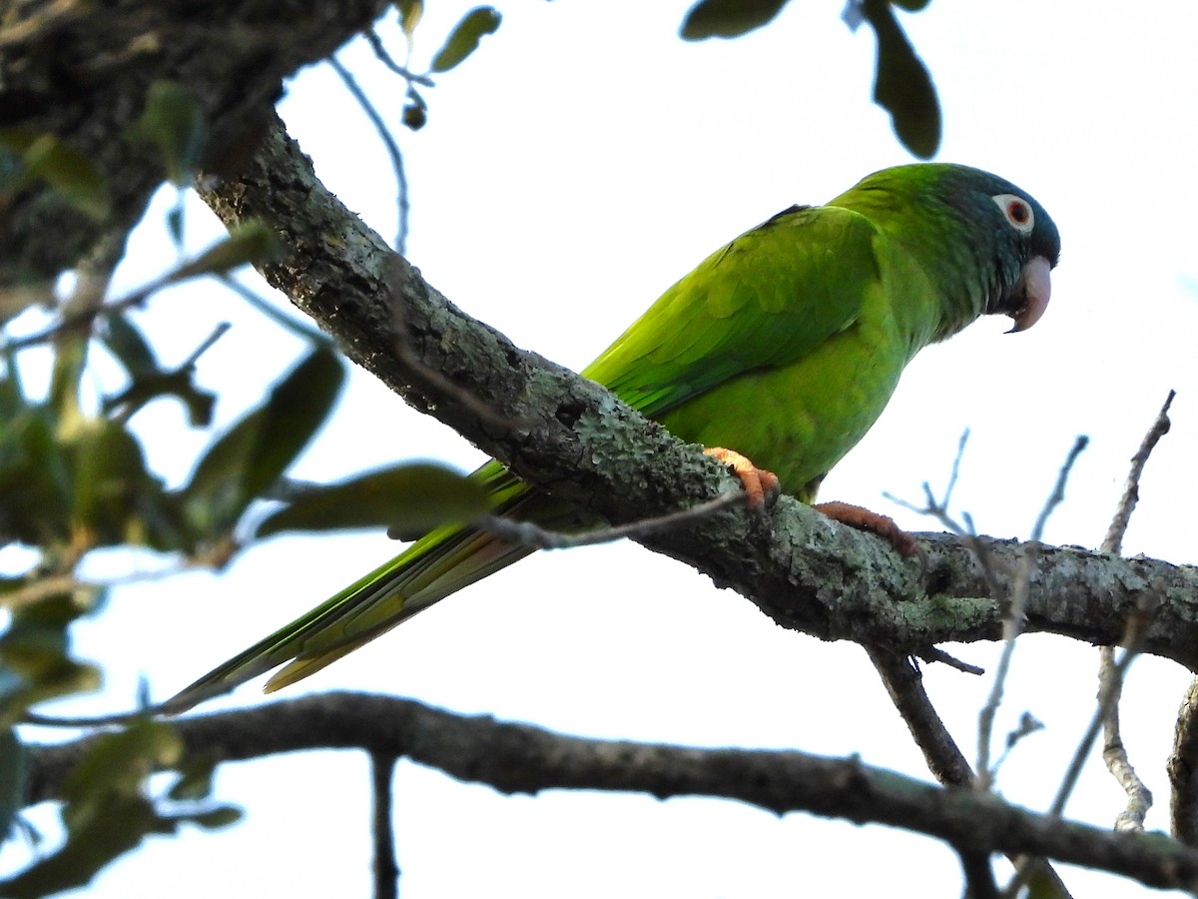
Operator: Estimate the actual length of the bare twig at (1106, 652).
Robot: It comes to about 124 millimetres.
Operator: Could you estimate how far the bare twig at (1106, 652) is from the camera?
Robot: Roughly 570 millimetres.
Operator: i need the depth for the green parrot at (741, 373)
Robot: Depth: 598 millimetres.
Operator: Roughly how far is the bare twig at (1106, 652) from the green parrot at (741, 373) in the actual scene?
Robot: Looks like 141 millimetres.
